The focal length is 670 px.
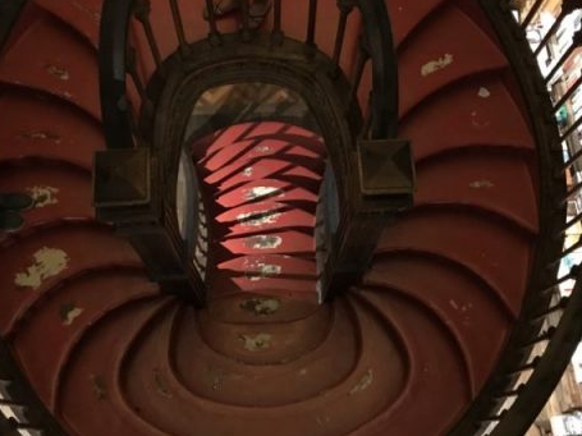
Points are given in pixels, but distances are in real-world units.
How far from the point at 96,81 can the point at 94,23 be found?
10.8 inches

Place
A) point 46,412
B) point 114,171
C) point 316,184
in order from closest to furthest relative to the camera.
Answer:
point 114,171
point 46,412
point 316,184

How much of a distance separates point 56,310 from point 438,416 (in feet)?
6.03

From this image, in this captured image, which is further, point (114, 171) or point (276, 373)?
point (276, 373)

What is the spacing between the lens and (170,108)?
303 centimetres

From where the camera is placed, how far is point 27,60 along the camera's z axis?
10.5 feet

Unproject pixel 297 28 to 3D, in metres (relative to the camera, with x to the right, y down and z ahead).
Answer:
(0.03, -0.93, 3.24)

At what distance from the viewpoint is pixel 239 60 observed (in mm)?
3066

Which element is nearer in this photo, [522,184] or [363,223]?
[363,223]

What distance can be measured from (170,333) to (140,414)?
417 mm

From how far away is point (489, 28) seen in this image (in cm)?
320

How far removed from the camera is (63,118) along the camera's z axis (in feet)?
10.6

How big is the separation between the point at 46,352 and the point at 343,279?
1427mm

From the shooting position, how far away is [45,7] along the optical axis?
10.3 feet

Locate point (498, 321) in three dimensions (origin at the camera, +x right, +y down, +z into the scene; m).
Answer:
(0.98, 0.49, 3.18)

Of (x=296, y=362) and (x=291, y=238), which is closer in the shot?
(x=296, y=362)

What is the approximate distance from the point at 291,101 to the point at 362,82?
126 cm

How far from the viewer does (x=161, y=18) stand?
3.30 metres

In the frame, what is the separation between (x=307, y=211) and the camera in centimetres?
485

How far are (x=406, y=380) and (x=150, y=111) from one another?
171 cm

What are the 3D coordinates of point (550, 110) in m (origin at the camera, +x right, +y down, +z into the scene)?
(1.17, -0.48, 2.97)

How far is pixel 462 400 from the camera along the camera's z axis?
308cm

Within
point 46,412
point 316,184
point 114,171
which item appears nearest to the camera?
point 114,171
